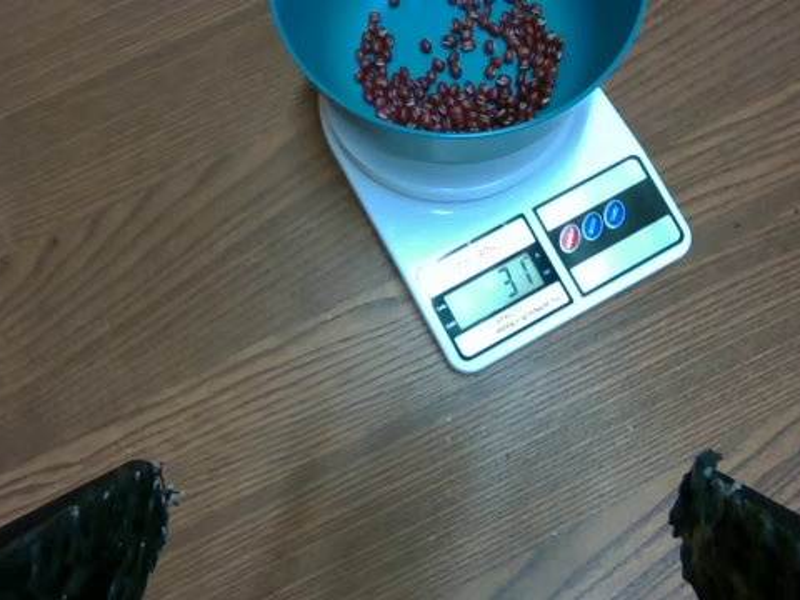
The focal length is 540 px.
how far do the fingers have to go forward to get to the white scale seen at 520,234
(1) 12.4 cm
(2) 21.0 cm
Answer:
(2) 21.0 cm
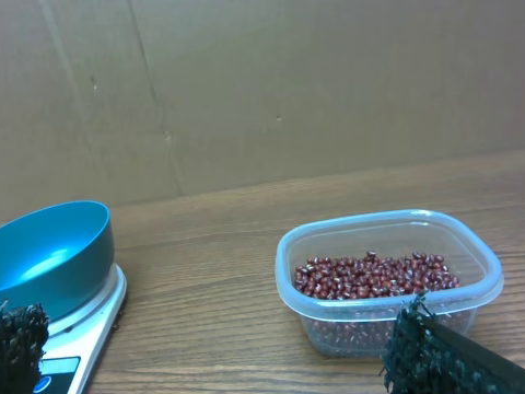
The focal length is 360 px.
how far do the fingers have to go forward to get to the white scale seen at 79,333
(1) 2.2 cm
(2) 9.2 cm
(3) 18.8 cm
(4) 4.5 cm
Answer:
(3) 18.8 cm
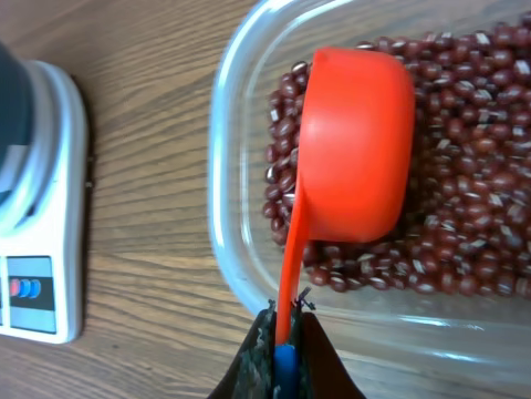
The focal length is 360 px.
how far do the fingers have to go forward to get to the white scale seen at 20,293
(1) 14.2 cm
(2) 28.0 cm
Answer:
(1) 14.2 cm
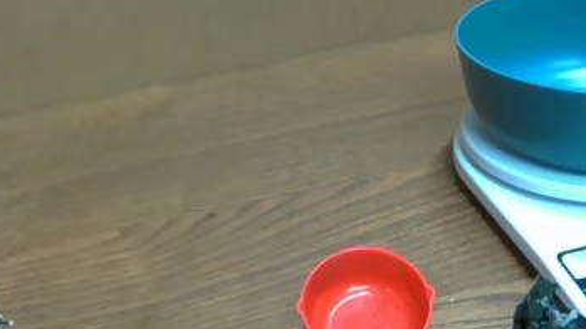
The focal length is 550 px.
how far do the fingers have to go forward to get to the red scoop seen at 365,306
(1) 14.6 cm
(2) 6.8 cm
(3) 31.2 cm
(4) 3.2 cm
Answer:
(1) 14.6 cm
